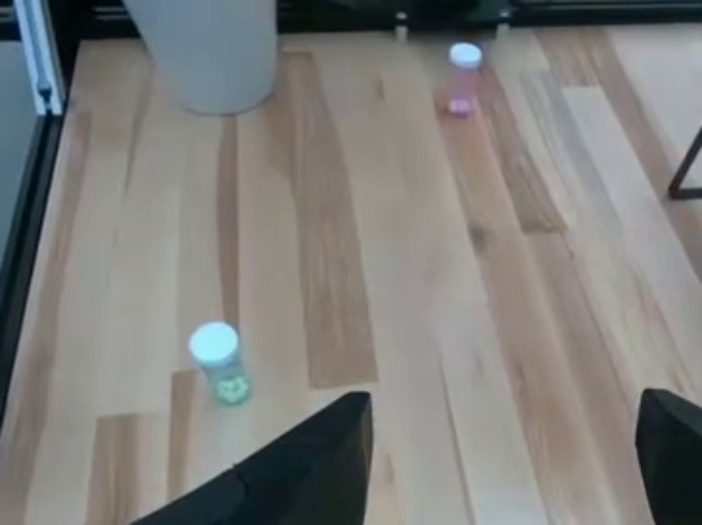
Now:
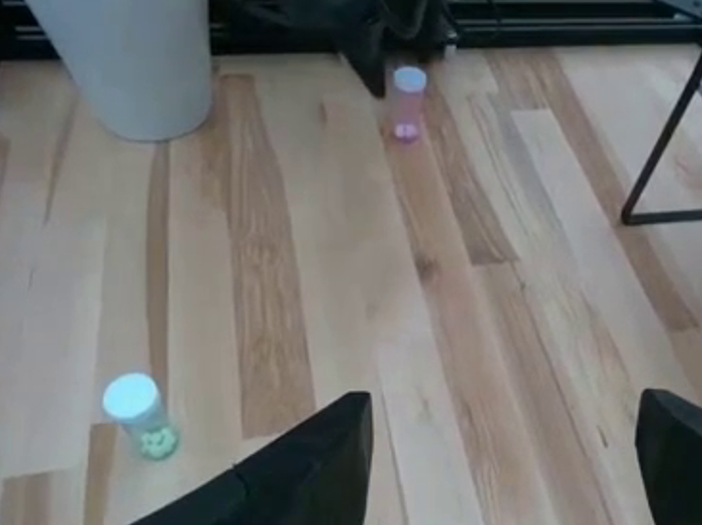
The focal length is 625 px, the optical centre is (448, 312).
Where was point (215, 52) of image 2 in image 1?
[281, 31]
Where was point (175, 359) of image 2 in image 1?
[246, 314]
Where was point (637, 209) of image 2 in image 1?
[685, 184]
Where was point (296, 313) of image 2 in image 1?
[357, 276]
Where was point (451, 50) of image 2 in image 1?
[504, 29]
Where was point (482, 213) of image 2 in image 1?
[533, 186]
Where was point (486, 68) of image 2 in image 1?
[537, 46]
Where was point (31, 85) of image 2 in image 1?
[111, 62]
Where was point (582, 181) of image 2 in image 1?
[631, 156]
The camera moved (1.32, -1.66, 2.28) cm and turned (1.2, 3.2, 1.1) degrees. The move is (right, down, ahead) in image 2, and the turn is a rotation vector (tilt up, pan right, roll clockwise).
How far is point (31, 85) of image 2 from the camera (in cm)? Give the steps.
Match in image 1: (111, 62)
Lens distortion: small
With the camera's turn undone = (111, 62) rotated by (-1.2, -3.2, -1.1) degrees = (63, 76)
Shift in x = 63 − 31 = 32 px
Pixels from centre = 63 − 448 = -385 px
Depth = (focal length × move right − pixels from centre × move ahead) / shift = (625 × 1.32 − (-385) × 2.28) / 32 = (825 − (-877.8)) / 32 = 1702.8 / 32 = 53.2 cm
